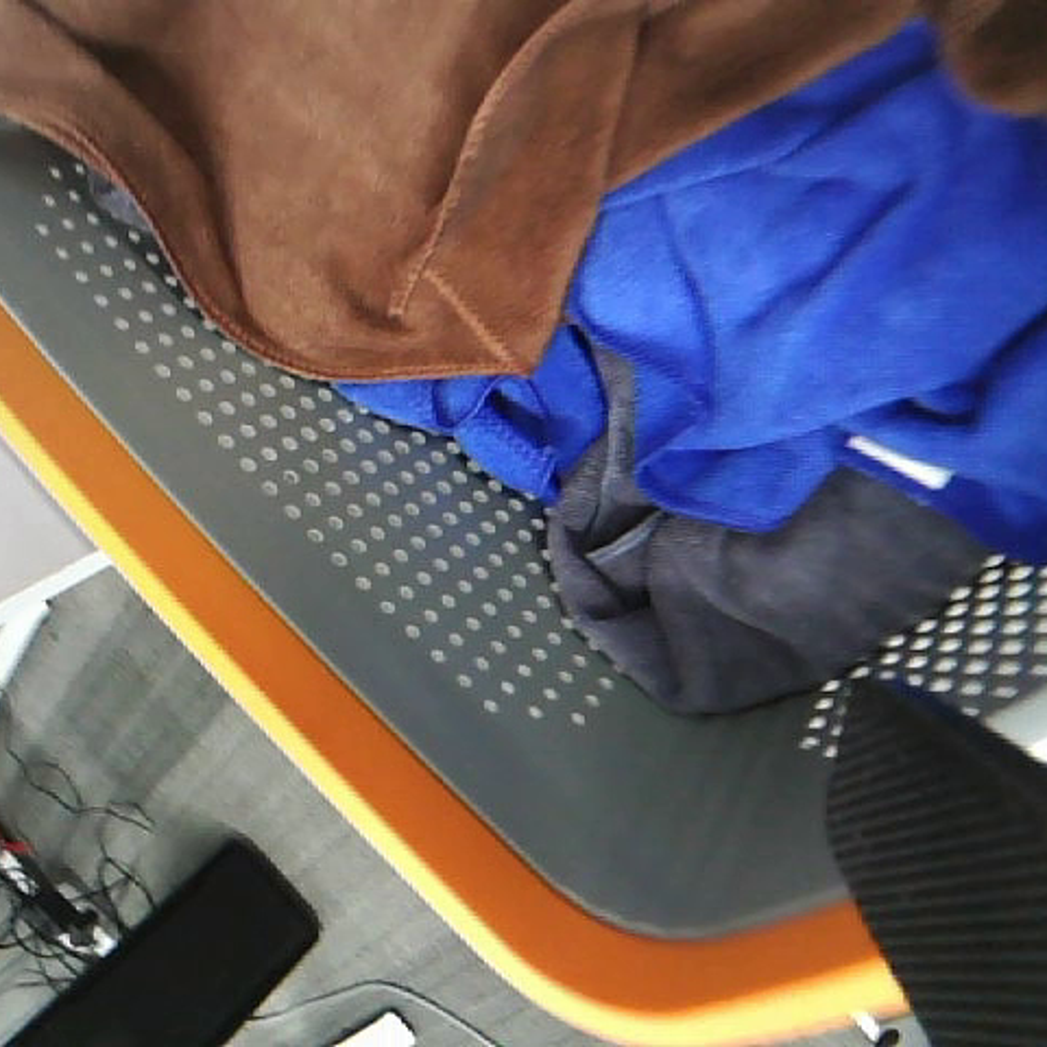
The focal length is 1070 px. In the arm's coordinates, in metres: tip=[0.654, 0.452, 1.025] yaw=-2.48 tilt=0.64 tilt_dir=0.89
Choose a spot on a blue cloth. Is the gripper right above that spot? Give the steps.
Blue cloth: at (801, 306)
Spot straight below the gripper: (884, 293)
Offset right in the image: about -0.018 m
Offset up in the image: about -0.007 m
Image right, in the arm's axes = (cos(yaw), sin(yaw)) = (cos(-2.48), sin(-2.48)) = (-0.789, -0.614)
Image up, in the arm's axes = (-sin(yaw), cos(yaw)) = (0.614, -0.789)
Move = offset right * image right + offset up * image up = -0.018 * (-0.789, -0.614) + (-0.007) * (0.614, -0.789) = (0.010, 0.017) m
Goal = tip + move = (0.654, 0.452) + (0.010, 0.017) = (0.664, 0.469) m
Distance to move = sqrt(0.010^2 + 0.017^2) = 0.01972 m
Lined up (within 0.02 m)? 0.01972 < 0.02, so yes
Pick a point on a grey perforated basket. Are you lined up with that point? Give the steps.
Grey perforated basket: at (367, 548)
Spot straight below the gripper: (884, 293)
Offset right in the image: about -0.115 m
Offset up in the image: about -0.091 m
Image right, in the arm's axes = (cos(yaw), sin(yaw)) = (cos(-2.48), sin(-2.48)) = (-0.789, -0.614)
Image up, in the arm's axes = (-sin(yaw), cos(yaw)) = (0.614, -0.789)
Move = offset right * image right + offset up * image up = -0.115 * (-0.789, -0.614) + (-0.091) * (0.614, -0.789) = (0.035, 0.142) m
Goal = tip + move = (0.654, 0.452) + (0.035, 0.142) = (0.689, 0.594) m
Distance to move = sqrt(0.035^2 + 0.142^2) = 0.146 m
Lined up (within 0.02 m)? 0.146 >= 0.02, so no
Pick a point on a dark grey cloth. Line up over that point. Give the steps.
Dark grey cloth: at (736, 614)
Spot straight below the gripper: (884, 293)
Offset right in the image: about -0.017 m
Offset up in the image: about -0.103 m
Image right, in the arm's axes = (cos(yaw), sin(yaw)) = (cos(-2.48), sin(-2.48)) = (-0.789, -0.614)
Image up, in the arm's axes = (-sin(yaw), cos(yaw)) = (0.614, -0.789)
Move = offset right * image right + offset up * image up = -0.017 * (-0.789, -0.614) + (-0.103) * (0.614, -0.789) = (-0.050, 0.092) m
Goal = tip + move = (0.654, 0.452) + (-0.050, 0.092) = (0.604, 0.544) m
Distance to move = sqrt((-0.050)^2 + 0.092^2) = 0.105 m
Lined up before the move (within 0.02 m)? 0.105 >= 0.02, so no
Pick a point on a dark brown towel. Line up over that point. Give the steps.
Dark brown towel: at (367, 177)
Spot straight below the gripper: (884, 293)
Offset right in the image: about -0.140 m
Offset up in the image: about 0.012 m
Image right, in the arm's axes = (cos(yaw), sin(yaw)) = (cos(-2.48), sin(-2.48)) = (-0.789, -0.614)
Image up, in the arm's axes = (-sin(yaw), cos(yaw)) = (0.614, -0.789)
Move = offset right * image right + offset up * image up = -0.140 * (-0.789, -0.614) + 0.012 * (0.614, -0.789) = (0.118, 0.076) m
Goal = tip + move = (0.654, 0.452) + (0.118, 0.076) = (0.772, 0.528) m
Distance to move = sqrt(0.118^2 + 0.076^2) = 0.140 m
Lined up before the move (within 0.02 m)? 0.140 >= 0.02, so no
